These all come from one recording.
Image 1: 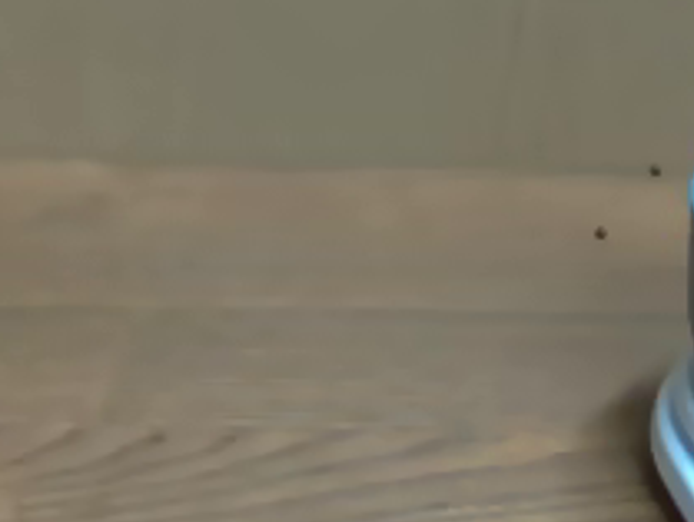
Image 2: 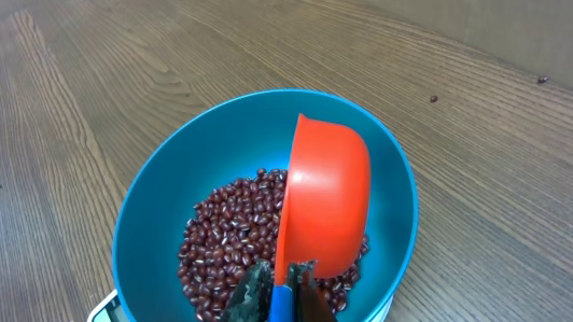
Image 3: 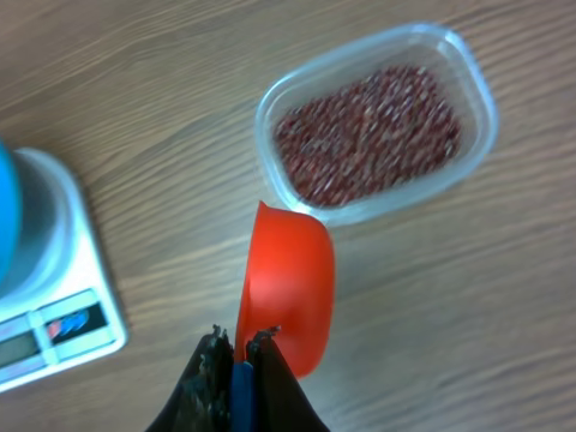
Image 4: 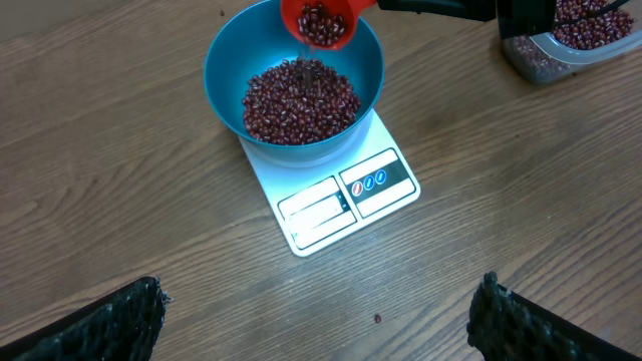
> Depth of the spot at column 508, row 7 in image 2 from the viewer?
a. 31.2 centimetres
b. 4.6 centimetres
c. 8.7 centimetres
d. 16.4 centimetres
a
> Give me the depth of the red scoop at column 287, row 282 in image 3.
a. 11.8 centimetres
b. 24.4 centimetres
a
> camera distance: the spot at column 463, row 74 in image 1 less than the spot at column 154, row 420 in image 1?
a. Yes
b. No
b
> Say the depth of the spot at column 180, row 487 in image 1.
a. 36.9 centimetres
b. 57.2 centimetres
a
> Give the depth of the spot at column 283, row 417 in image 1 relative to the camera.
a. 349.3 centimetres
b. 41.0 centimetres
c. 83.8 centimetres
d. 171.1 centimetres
b
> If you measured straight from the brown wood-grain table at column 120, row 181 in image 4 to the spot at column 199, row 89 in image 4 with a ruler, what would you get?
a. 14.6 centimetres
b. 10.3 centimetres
a
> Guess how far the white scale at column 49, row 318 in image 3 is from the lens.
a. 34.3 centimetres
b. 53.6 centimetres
a
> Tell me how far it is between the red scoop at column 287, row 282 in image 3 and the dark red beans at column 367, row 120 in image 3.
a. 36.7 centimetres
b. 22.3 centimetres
b
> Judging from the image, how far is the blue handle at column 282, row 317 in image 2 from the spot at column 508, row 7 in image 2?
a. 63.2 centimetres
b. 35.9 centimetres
b
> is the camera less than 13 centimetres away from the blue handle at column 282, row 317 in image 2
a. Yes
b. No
a
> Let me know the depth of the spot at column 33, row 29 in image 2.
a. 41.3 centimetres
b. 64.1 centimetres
b
